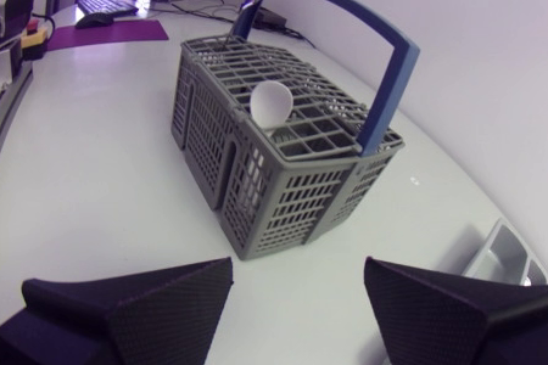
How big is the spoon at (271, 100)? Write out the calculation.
Physical size ≈ 3.1 cm
Edge pixels: (271, 80), (271, 128)
Size in pixels = 128 - 80 = 48 px
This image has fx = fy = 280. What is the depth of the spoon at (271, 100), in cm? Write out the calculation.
Distance from the camera = focal length * physical size / size in pixels = 280 * 3.1 / 48 = 18.1 cm
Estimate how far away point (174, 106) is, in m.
0.299
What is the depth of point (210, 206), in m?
0.260
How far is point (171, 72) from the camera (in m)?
0.441
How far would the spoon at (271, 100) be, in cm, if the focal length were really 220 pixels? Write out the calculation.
Distance from the camera = focal length * physical size / size in pixels = 220 * 3.1 / 48 = 14.2 cm
